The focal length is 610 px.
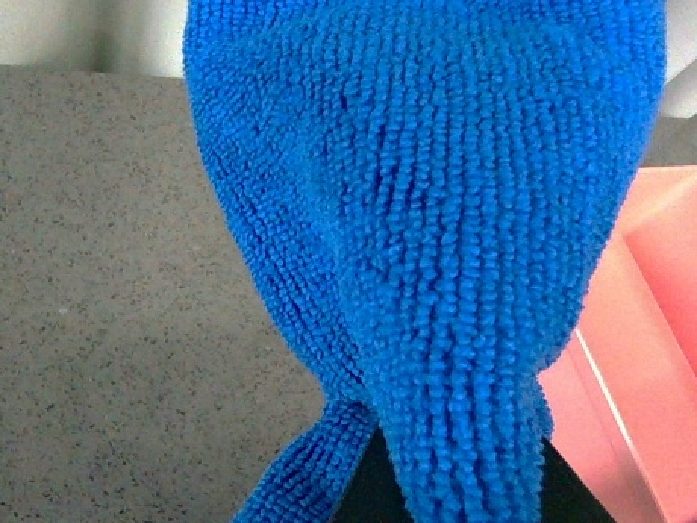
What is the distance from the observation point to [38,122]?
40.4cm

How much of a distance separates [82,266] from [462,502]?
0.349 metres

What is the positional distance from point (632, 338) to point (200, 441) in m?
0.387

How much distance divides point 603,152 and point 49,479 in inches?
12.39

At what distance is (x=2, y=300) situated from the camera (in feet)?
1.115

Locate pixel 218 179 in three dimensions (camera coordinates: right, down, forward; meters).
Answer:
(-0.024, -0.015, 0.116)

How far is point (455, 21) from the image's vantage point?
0.102 m

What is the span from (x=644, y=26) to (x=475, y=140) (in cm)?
4.8

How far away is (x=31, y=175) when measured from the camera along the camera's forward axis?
38.3 cm

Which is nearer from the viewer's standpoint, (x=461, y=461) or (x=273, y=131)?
(x=461, y=461)

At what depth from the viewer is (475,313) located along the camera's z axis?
2.69 inches

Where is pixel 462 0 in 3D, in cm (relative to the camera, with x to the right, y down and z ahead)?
(2.1, -4.7, 10.8)

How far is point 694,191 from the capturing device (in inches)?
20.49

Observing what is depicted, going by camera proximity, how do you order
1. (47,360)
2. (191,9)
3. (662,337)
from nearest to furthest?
(191,9) → (47,360) → (662,337)

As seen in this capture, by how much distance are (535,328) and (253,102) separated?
0.220 feet

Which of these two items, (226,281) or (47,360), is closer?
(47,360)

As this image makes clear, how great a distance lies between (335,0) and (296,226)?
0.147 feet

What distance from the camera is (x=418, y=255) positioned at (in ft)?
0.237

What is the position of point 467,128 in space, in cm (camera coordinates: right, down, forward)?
(1.6, -1.8, 8.1)

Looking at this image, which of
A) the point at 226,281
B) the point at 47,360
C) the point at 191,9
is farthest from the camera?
the point at 226,281

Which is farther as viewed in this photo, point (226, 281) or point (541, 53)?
point (226, 281)

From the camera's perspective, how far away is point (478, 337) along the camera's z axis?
0.067 meters

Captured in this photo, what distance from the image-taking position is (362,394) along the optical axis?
0.323 ft
